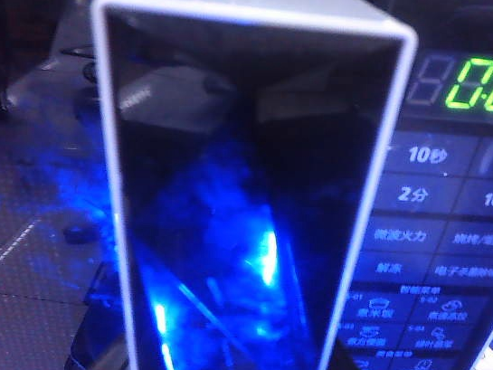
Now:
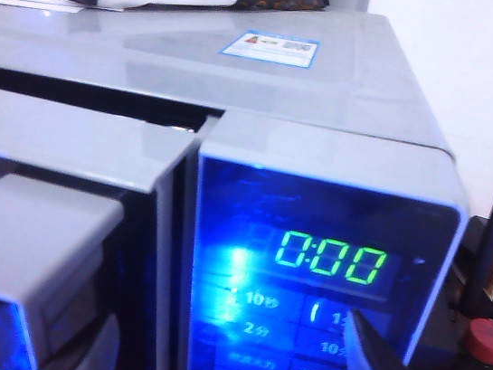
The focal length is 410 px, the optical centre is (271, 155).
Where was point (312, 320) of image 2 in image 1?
[482, 169]
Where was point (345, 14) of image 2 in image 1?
out of view
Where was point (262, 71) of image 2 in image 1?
out of view
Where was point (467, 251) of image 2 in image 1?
hidden
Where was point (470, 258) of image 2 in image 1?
hidden
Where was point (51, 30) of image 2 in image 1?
out of view
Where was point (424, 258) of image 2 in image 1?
out of view
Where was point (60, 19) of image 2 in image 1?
out of view
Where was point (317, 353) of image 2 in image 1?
[477, 210]
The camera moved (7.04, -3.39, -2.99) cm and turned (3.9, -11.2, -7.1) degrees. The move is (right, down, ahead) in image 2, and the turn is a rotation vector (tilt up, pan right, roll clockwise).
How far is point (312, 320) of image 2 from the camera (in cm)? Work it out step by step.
Same point in image 1: (482, 169)
Lens distortion: small
Without the rotation = (482, 169) rotated by (-3.9, 11.2, 7.1) degrees = (592, 236)
Shift in x = 592 − 312 = 280 px
Pixels from centre = 592 − 271 = 321 px
Depth = (focal length × move right − pixels from centre × move ahead) ÷ shift = (410 × 7.04 − 321 × (-2.99)) ÷ 280 = (2886.4 − (-959.79)) ÷ 280 = 3846.19 ÷ 280 = 13.7 cm
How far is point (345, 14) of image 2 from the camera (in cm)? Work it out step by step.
Same point in image 1: out of view, so can't triangulate
Estimated depth ≈ 36.3 cm
